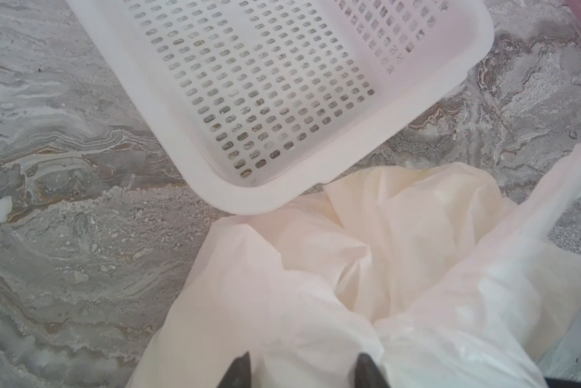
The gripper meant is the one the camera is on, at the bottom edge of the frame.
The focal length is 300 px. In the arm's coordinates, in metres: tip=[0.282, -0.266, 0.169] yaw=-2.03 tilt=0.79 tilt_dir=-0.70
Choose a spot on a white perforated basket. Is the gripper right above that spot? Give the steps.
White perforated basket: pixel (280, 45)
Where the gripper would land: (300, 372)
Gap right in the picture: about 0.016 m (as if seen from straight overhead; perspective puts the point's pixel left of the landing spot)
Gap up in the picture: about 0.249 m
Picture right, in the arm's axes = (cos(yaw), sin(yaw)) = (cos(-2.03), sin(-2.03)) = (-0.443, -0.896)
Picture up, in the arm's axes = (-sin(yaw), cos(yaw)) = (0.896, -0.443)
Move = gap right * picture right + gap up * picture up = 0.016 * (-0.443, -0.896) + 0.249 * (0.896, -0.443) = (0.216, -0.125) m
Target = tip + move = (0.282, -0.266) + (0.216, -0.125) = (0.498, -0.391) m
Length of the move = sqrt(0.216^2 + (-0.125)^2) = 0.250 m
Lined up (within 0.02 m)? 0.250 >= 0.02, so no
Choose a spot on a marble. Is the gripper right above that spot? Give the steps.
Marble: pixel (25, 290)
Where the gripper would land: (300, 372)
Gap right in the picture: about -0.159 m
Gap up in the picture: about 0.025 m
Picture right, in the arm's axes = (cos(yaw), sin(yaw)) = (cos(-2.03), sin(-2.03)) = (-0.443, -0.896)
Picture up, in the arm's axes = (-sin(yaw), cos(yaw)) = (0.896, -0.443)
Move = gap right * picture right + gap up * picture up = -0.159 * (-0.443, -0.896) + 0.025 * (0.896, -0.443) = (0.093, 0.131) m
Target = tip + move = (0.282, -0.266) + (0.093, 0.131) = (0.375, -0.135) m
Length of the move = sqrt(0.093^2 + 0.131^2) = 0.161 m
Lined up (within 0.02 m)? 0.161 >= 0.02, so no
